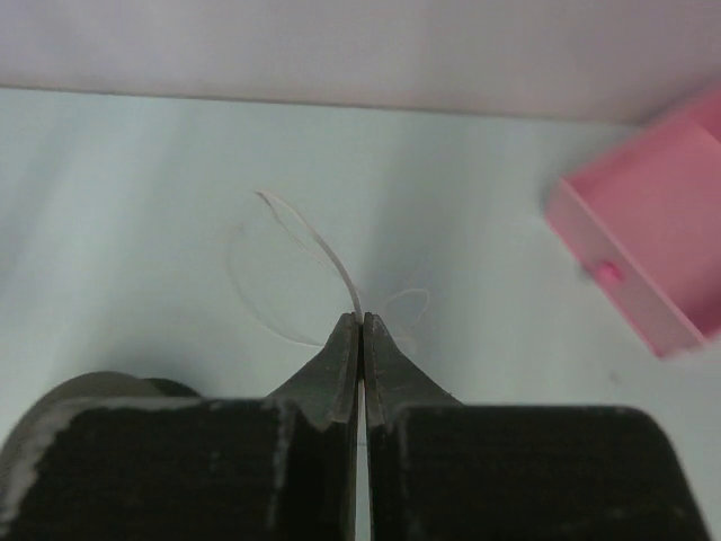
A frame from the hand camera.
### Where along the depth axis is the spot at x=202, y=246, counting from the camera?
About 485 mm from the camera.

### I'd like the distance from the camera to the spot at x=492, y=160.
Around 436 mm.

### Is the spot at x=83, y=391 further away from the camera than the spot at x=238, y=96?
no

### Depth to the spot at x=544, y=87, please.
Around 413 mm.

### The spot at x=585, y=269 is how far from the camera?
About 381 mm from the camera.

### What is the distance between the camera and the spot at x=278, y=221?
It's roughly 472 mm from the lens.

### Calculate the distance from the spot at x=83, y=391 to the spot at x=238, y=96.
About 368 mm apart.

